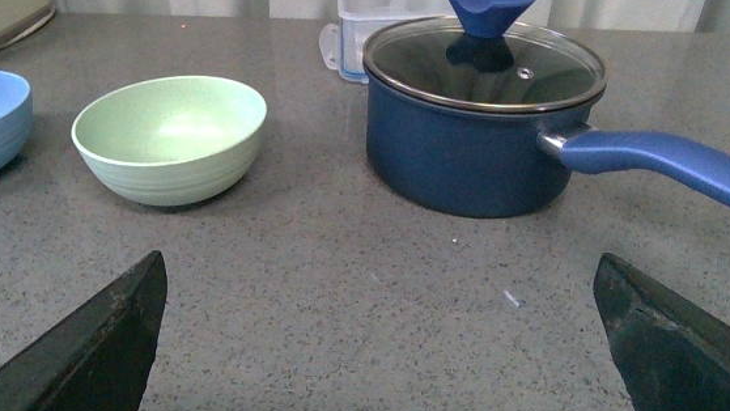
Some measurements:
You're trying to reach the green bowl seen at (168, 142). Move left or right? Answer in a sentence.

The side of the gripper that the green bowl seen at (168, 142) is on is the left.

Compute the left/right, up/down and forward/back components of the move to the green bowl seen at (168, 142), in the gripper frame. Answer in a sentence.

It's 13.9 cm to the left, 13.7 cm down and 29.3 cm forward in the gripper's frame.

